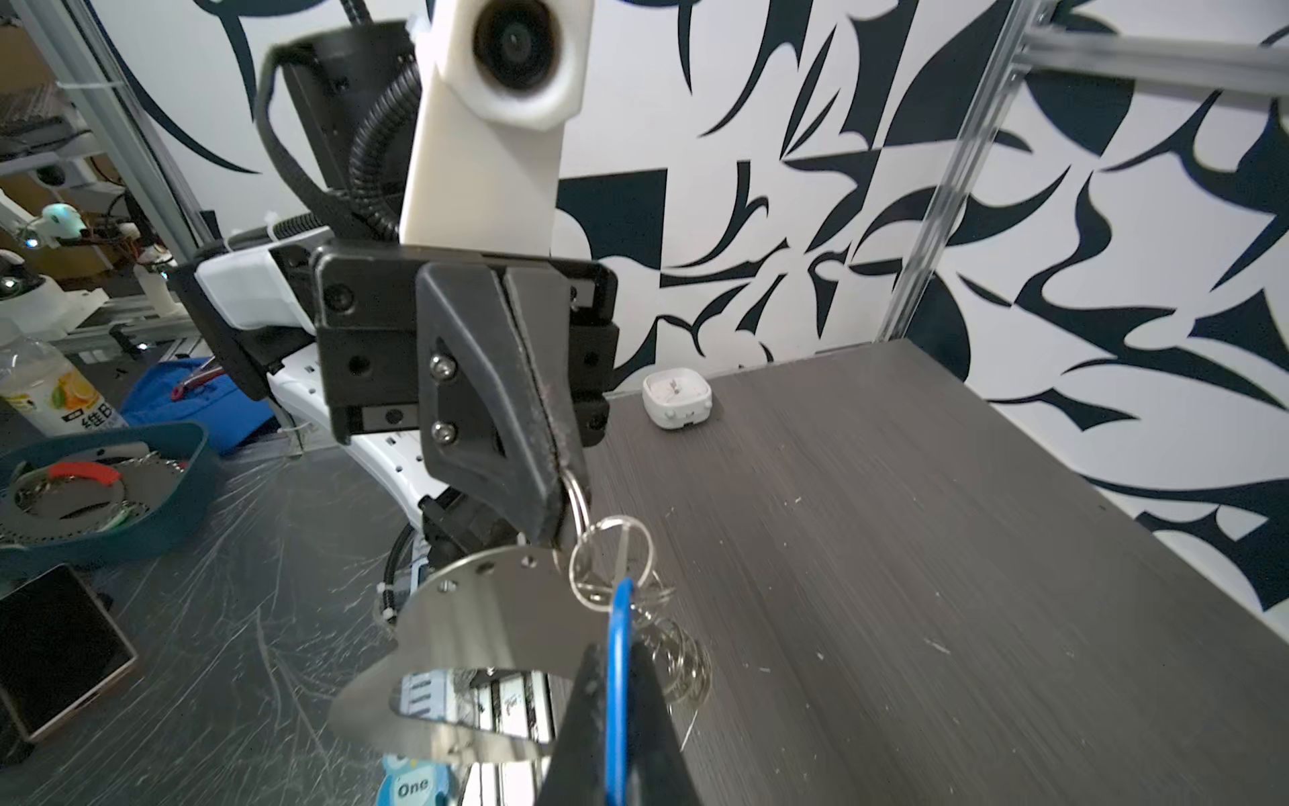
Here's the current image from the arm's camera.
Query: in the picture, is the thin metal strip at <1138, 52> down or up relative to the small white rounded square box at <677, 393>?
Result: up
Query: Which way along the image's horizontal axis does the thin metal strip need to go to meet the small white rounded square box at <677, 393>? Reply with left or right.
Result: left
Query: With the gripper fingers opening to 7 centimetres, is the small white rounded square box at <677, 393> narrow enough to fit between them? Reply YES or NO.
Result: NO
